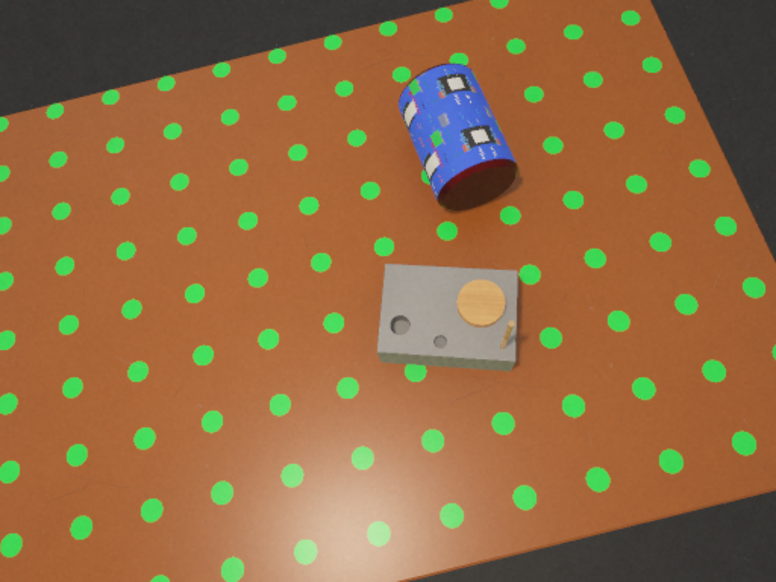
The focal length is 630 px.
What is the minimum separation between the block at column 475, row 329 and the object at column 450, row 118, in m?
0.060

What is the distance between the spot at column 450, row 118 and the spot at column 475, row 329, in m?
0.176

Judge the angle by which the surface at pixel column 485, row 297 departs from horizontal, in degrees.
0

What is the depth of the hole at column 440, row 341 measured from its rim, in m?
0.006

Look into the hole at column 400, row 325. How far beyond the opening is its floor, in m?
0.015

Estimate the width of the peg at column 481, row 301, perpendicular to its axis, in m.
0.038

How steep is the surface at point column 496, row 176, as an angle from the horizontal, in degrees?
90

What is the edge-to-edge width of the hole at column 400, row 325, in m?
0.017

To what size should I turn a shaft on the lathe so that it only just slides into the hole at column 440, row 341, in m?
0.011

